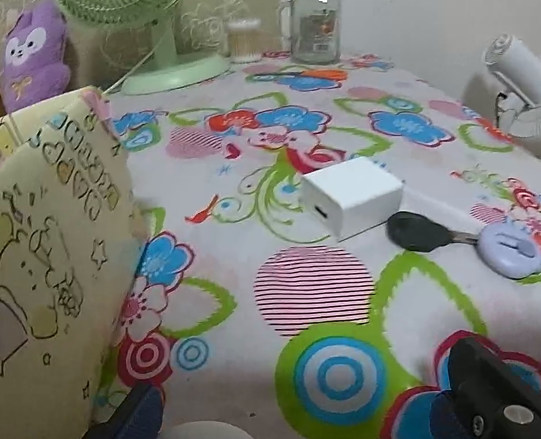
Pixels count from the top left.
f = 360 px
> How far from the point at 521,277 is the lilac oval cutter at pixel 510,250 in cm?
1.6
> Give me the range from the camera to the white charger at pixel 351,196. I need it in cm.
18.1
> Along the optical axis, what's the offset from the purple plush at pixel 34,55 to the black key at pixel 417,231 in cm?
-25.2
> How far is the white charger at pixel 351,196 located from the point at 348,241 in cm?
2.5
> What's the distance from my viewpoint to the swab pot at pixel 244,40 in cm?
53.7
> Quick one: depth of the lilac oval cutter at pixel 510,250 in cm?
16.4
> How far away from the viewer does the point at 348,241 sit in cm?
18.9
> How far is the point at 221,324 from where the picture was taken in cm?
15.1
